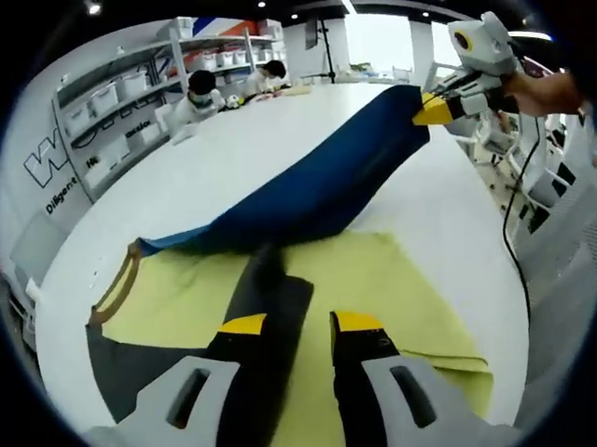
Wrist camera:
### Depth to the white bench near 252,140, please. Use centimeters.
Estimated at 45 centimeters.

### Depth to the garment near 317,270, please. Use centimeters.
Estimated at 17 centimeters.

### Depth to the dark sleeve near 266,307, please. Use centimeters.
Estimated at 13 centimeters.

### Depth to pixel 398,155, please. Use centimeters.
Estimated at 18 centimeters.

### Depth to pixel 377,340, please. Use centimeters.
Estimated at 7 centimeters.

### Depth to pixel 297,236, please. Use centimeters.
Estimated at 19 centimeters.

